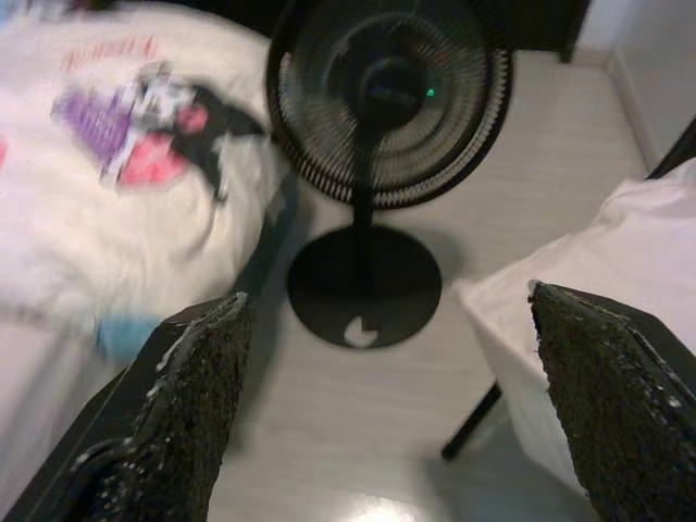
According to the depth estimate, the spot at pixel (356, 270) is 0.970 m from the camera.
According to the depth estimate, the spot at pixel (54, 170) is 0.489 m from the camera.
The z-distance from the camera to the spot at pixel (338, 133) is 0.626 m.
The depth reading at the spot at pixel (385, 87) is 0.601 m.
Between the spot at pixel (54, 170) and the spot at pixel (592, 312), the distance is 0.567 m.
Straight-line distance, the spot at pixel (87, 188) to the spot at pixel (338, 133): 0.325 m.
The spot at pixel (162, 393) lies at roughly 0.064 m from the camera.
